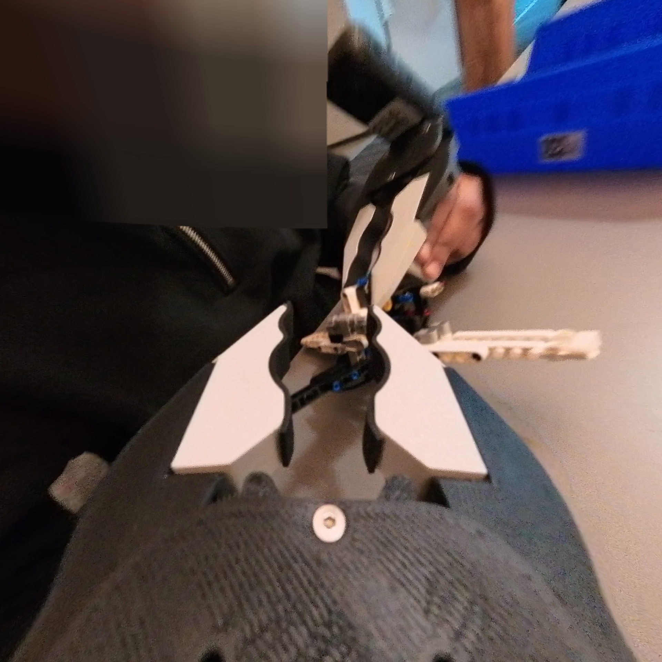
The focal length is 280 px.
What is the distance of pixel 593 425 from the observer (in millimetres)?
157

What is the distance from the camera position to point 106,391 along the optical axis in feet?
0.715

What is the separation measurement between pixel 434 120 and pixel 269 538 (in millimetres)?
272

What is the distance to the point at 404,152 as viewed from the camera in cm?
22.1

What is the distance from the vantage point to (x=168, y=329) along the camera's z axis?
0.788 ft

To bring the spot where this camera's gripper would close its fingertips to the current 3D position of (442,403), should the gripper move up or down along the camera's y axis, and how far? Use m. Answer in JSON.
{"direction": "down", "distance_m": 0.035}

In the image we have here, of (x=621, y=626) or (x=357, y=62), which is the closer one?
(x=621, y=626)

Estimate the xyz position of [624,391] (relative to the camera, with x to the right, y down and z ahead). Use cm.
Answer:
(17.0, 3.5, 16.1)

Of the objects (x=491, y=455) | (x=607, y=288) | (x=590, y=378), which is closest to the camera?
(x=491, y=455)

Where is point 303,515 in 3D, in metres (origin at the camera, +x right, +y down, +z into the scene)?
(-0.005, 0.034, 0.051)

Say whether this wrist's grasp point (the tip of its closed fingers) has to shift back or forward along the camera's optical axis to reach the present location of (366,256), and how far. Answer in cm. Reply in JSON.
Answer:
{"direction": "forward", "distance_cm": 6.8}

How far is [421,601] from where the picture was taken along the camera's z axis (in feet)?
0.135

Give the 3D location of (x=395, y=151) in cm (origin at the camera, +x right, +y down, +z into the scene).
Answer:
(5.5, -15.3, 23.6)

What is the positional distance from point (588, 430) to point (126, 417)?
322mm

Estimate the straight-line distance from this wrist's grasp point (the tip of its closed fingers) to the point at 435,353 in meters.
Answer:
0.072

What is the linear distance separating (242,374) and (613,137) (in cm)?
40.1

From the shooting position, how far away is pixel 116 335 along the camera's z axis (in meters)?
0.216

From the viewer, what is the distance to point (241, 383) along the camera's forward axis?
0.085 meters

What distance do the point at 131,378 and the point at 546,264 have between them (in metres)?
0.366

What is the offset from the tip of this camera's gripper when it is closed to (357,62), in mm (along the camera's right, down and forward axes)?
(17, -156, 24)

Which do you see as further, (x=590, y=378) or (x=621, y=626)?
(x=590, y=378)

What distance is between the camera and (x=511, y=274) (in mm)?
254

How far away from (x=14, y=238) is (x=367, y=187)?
25.7cm

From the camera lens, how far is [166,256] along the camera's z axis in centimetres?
23.7

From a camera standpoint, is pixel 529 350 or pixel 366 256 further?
pixel 366 256

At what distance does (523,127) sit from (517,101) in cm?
2.9

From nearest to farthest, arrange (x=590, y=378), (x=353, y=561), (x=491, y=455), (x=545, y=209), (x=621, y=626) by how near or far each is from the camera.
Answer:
(x=353, y=561) < (x=491, y=455) < (x=621, y=626) < (x=590, y=378) < (x=545, y=209)
